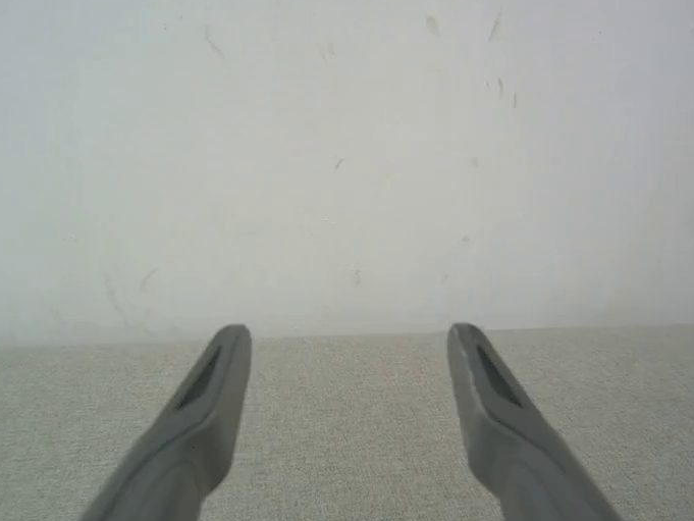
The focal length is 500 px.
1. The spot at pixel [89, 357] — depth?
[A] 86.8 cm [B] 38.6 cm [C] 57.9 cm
B
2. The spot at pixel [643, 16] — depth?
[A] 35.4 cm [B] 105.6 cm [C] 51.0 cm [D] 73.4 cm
C
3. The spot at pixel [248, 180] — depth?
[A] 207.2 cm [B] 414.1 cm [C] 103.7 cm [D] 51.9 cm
D
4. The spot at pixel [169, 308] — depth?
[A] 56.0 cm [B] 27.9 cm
A
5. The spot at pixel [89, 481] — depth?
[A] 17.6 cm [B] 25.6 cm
B
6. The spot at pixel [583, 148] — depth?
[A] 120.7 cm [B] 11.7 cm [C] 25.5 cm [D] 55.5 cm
D
